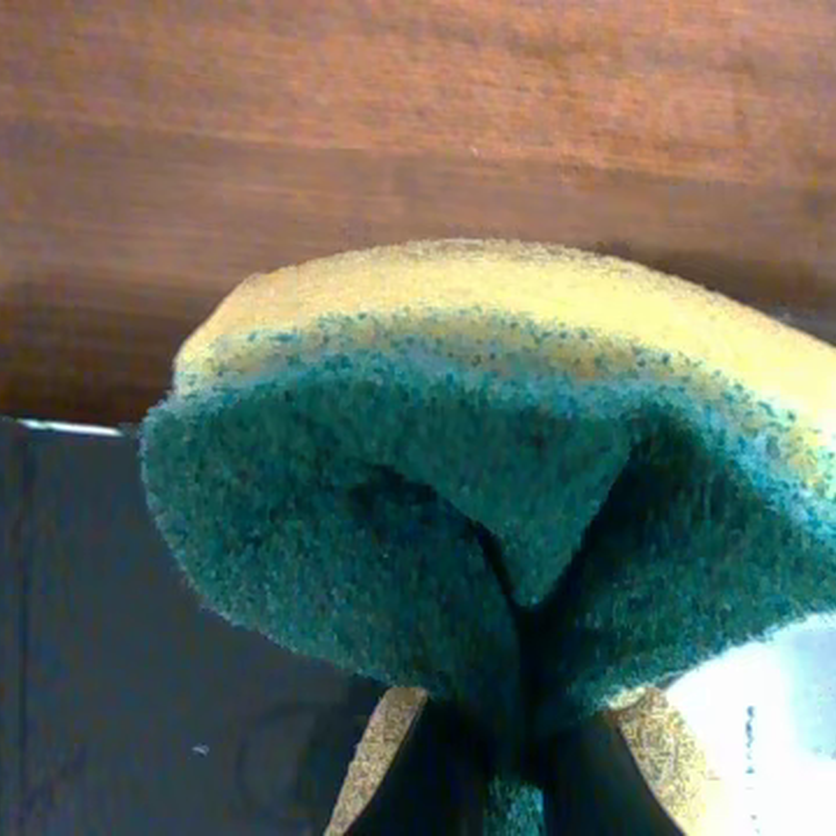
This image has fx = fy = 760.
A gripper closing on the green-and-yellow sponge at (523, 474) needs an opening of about 0.056 m.
